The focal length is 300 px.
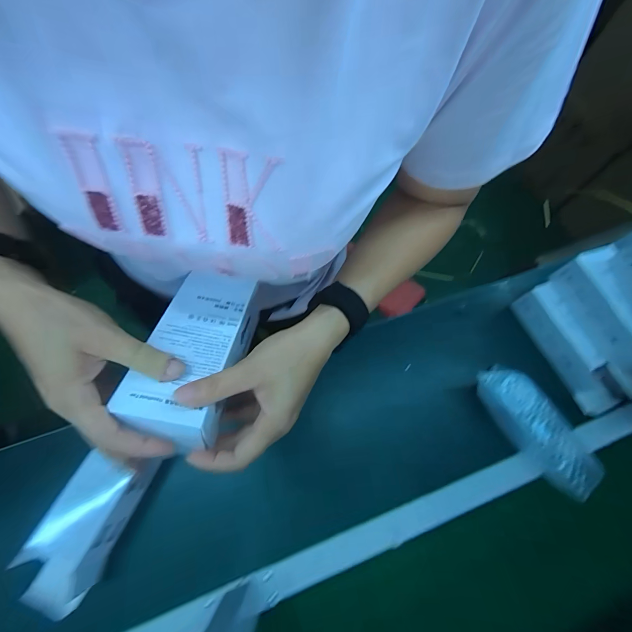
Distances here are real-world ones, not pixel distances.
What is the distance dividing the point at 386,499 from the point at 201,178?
1.867ft

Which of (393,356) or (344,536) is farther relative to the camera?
(393,356)

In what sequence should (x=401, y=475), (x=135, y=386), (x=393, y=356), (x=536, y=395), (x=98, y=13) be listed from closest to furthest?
(x=98, y=13)
(x=135, y=386)
(x=536, y=395)
(x=401, y=475)
(x=393, y=356)

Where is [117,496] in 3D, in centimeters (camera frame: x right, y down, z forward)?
(-27.5, 25.1, 42.1)

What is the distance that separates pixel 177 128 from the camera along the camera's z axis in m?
0.149

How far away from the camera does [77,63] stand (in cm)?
12.8

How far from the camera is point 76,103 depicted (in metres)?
0.137

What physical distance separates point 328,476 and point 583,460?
404 millimetres

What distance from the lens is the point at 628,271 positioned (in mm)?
464

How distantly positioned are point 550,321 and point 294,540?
605 mm

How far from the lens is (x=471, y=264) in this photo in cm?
154.1

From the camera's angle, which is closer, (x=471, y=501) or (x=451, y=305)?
(x=471, y=501)

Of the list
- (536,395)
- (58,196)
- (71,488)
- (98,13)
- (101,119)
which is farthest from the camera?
(536,395)

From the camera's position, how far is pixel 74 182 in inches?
6.33

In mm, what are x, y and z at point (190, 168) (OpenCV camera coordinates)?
(-68, -80, 164)

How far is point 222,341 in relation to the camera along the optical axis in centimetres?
26.8

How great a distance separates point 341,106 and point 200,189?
3.42 inches

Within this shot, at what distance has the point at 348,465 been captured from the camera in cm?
57.2

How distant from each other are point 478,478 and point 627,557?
1.322ft

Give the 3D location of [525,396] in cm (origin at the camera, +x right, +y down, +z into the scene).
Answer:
(33.8, 13.0, 48.8)

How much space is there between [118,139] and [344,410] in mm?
551

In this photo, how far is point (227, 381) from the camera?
9.06 inches

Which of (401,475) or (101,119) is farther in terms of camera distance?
(401,475)
